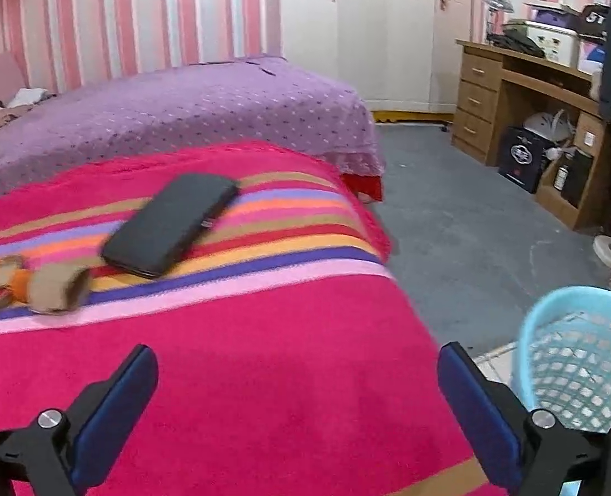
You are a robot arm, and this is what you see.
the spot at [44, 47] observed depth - 6.2 feet.
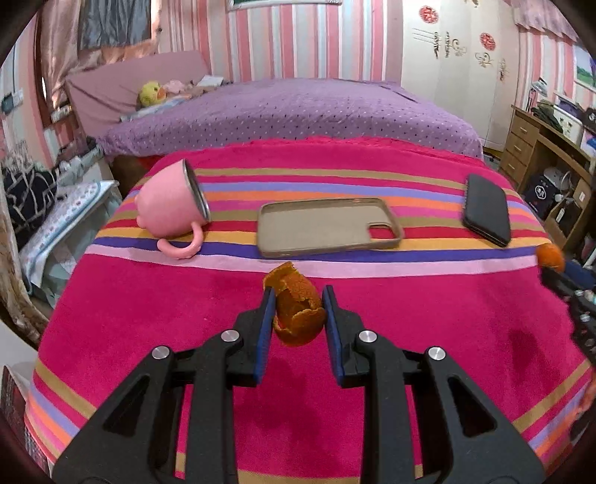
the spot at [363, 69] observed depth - 6.9 feet.
